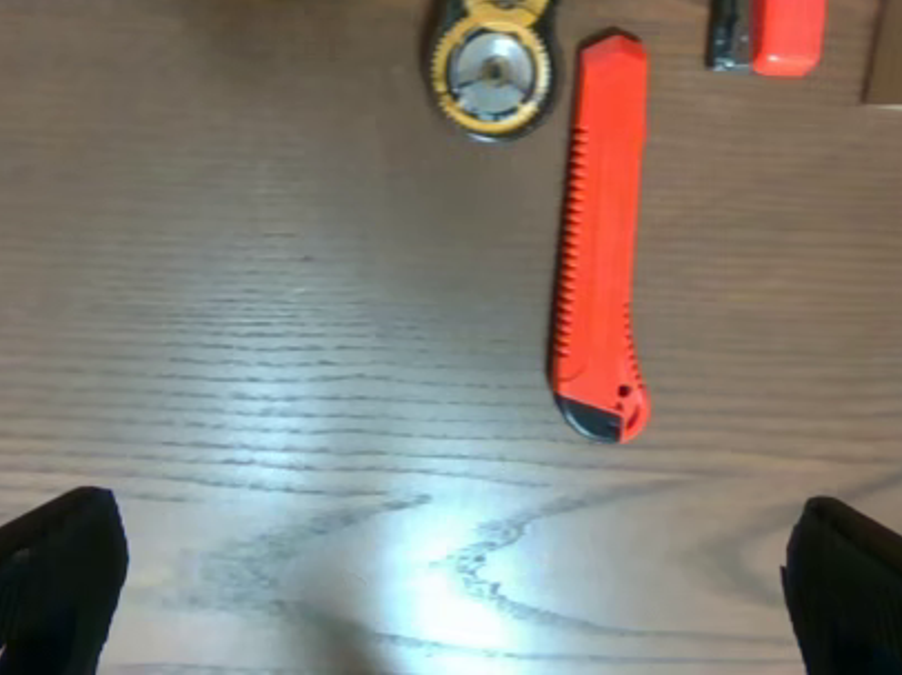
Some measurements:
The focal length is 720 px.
Q: Horizontal alignment with the red utility knife at (596,383) requires moving which way, left or right? Format: JSON
A: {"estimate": "right"}
Q: How far away along the pointing direction is the red utility knife at (596,383) from the gripper fingertips? I need it in cm. Format: JSON
A: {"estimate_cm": 15.3}
